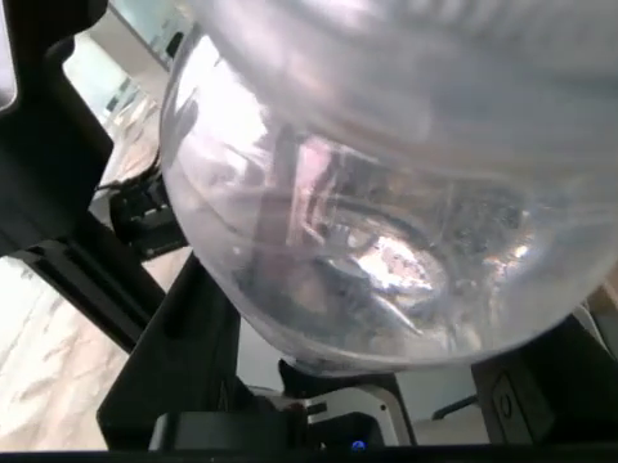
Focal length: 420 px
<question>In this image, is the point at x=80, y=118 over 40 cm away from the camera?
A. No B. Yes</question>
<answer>A. No</answer>
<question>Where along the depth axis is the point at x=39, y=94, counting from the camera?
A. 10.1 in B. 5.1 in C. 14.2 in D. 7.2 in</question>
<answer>D. 7.2 in</answer>
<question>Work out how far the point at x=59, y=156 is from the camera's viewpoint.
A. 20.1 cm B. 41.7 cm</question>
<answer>A. 20.1 cm</answer>
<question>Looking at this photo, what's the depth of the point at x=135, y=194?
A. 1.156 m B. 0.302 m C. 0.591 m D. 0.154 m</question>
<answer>C. 0.591 m</answer>
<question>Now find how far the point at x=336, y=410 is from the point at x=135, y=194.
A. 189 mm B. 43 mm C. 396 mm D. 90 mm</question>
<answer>C. 396 mm</answer>
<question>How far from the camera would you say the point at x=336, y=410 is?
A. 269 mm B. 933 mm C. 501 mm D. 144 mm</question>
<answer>C. 501 mm</answer>
